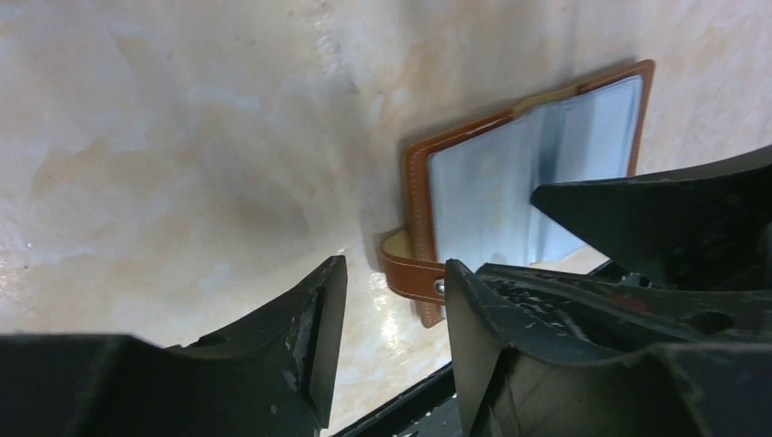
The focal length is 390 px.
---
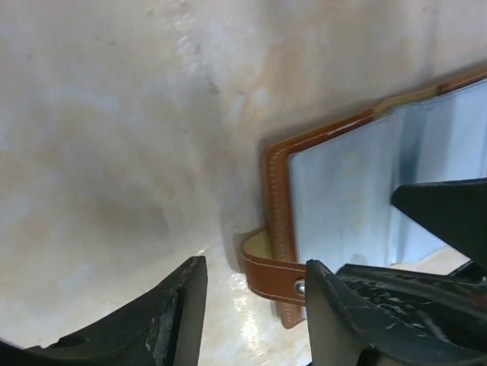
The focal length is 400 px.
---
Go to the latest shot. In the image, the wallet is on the right.
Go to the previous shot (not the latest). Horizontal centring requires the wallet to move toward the left.
